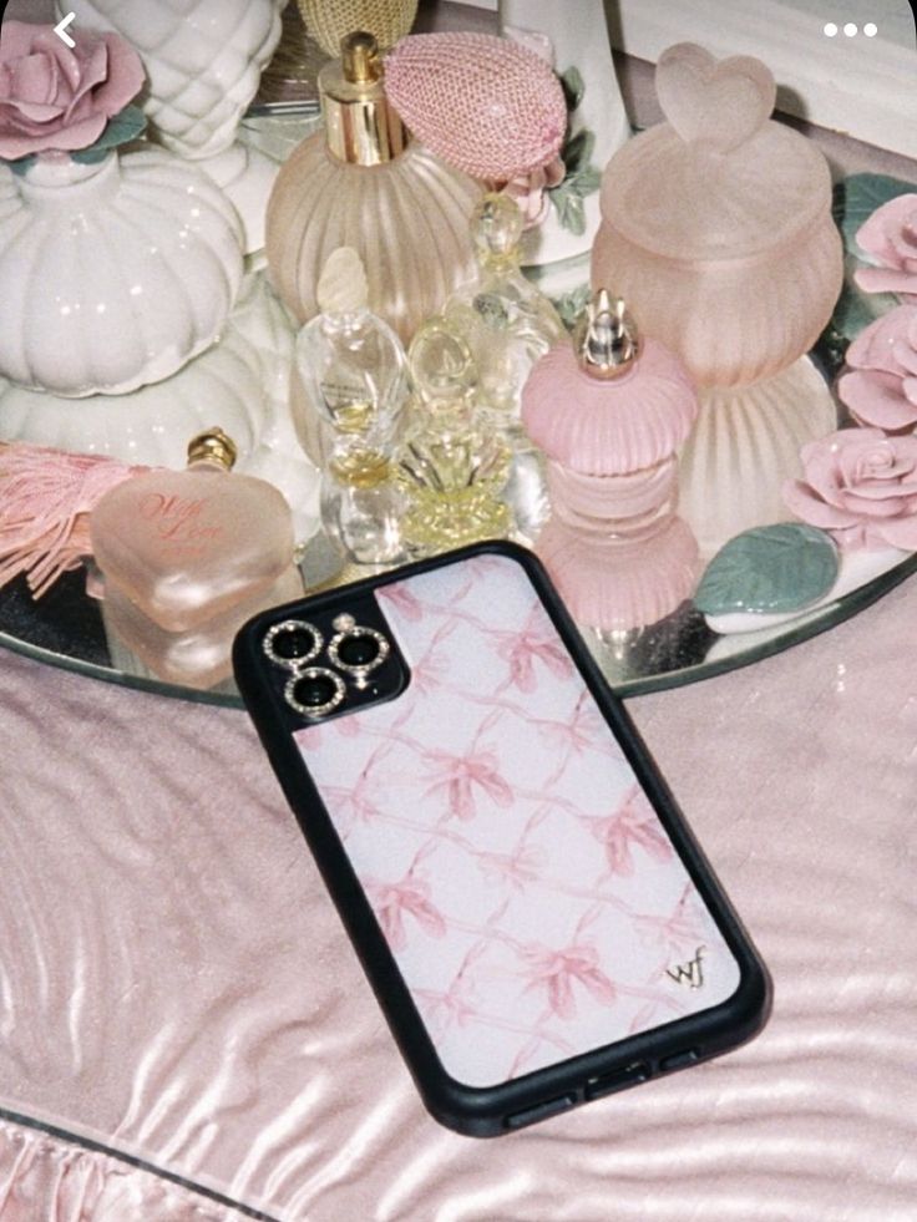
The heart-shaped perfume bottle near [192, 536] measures 57 mm across.
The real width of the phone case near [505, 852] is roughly 90 mm.
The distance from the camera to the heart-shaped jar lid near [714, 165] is 900 mm.
